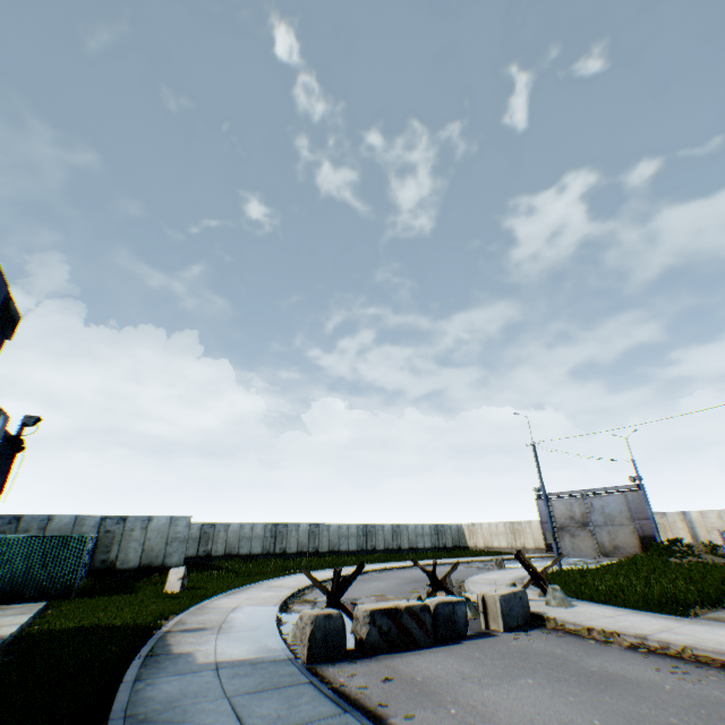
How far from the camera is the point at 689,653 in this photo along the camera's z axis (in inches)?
302

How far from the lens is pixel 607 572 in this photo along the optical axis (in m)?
17.5

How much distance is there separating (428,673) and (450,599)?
8.95 feet

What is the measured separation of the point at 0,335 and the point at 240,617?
384 inches

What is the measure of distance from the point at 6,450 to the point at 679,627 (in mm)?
18495

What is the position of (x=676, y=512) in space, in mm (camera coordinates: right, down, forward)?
(26734, 12765, 30828)

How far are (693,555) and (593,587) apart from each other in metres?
14.3

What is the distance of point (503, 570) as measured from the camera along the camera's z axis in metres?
23.3

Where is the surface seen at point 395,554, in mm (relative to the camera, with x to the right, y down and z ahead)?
(3708, 21303, 40219)

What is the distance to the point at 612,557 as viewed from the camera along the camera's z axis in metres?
34.3

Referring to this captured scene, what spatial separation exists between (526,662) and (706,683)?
9.48ft

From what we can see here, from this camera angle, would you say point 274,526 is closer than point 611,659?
No

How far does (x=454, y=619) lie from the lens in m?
9.23

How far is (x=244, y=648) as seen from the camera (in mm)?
7863

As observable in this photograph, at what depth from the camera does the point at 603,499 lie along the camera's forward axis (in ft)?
118

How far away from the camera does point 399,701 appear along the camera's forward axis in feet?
18.8

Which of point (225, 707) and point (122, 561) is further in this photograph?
point (122, 561)

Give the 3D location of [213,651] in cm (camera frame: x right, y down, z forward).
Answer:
(-315, 612, 766)

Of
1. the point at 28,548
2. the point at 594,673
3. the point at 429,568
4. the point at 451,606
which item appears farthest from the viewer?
the point at 429,568

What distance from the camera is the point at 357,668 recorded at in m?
7.17

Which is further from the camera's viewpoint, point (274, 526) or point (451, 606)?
point (274, 526)

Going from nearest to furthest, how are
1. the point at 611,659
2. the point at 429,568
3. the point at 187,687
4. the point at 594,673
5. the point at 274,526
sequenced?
the point at 187,687 < the point at 594,673 < the point at 611,659 < the point at 429,568 < the point at 274,526

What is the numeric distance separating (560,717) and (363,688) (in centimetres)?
307
